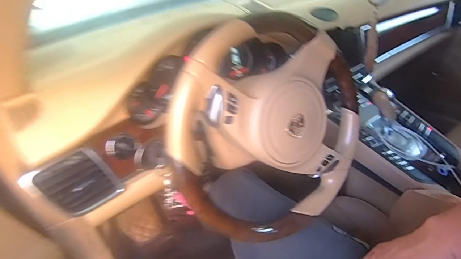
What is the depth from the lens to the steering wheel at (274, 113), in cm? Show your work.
Edges: (261, 13), (261, 242)
Actual size across the line of sight: about 38.5 cm
Apparent size = 242 - 13 = 229 px
Focal length: about 290 px
Distance from the camera = focal length * actual size / apparent size = 290 * 38.5 / 229 = 48.8 cm
